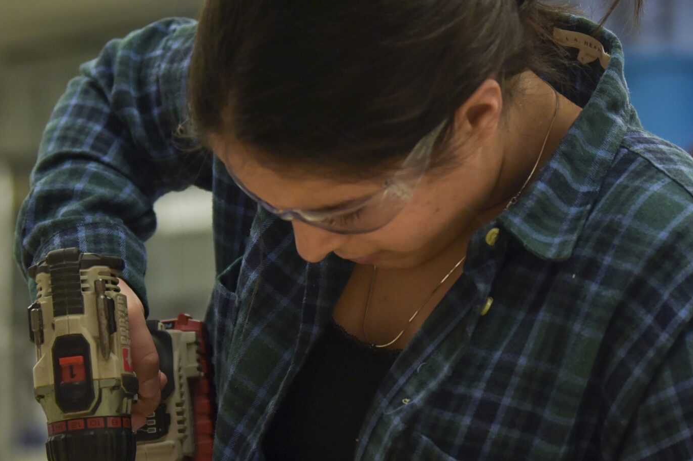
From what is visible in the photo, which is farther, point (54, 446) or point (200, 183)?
point (200, 183)

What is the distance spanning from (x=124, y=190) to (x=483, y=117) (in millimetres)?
465

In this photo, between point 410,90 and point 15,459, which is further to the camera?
point 15,459

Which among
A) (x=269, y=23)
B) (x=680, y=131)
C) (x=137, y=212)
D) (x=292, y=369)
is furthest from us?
(x=680, y=131)

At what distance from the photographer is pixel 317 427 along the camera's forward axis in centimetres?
129

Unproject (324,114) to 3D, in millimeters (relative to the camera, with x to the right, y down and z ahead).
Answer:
(-15, -83, 1096)

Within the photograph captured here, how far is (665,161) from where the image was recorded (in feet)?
4.02

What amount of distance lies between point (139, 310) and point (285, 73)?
0.37m

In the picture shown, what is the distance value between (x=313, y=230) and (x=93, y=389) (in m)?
0.23

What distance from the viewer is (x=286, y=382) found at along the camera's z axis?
1.30 m

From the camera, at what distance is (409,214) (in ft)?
3.97

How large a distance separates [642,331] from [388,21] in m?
0.30

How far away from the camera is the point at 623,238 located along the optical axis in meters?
1.17

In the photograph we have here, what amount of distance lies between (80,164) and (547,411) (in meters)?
0.60

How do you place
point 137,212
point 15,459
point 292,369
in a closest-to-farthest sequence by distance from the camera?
point 292,369 → point 137,212 → point 15,459

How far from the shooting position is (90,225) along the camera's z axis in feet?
4.77

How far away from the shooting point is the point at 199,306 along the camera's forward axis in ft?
18.8

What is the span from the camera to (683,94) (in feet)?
16.2

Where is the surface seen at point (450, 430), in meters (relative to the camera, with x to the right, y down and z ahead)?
(0.08, 0.15, 1.17)

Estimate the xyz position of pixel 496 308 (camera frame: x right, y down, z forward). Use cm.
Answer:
(12, 6, 120)

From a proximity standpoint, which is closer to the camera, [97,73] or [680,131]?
[97,73]

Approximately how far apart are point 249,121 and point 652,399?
1.18 feet

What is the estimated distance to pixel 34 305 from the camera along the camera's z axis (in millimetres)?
1298
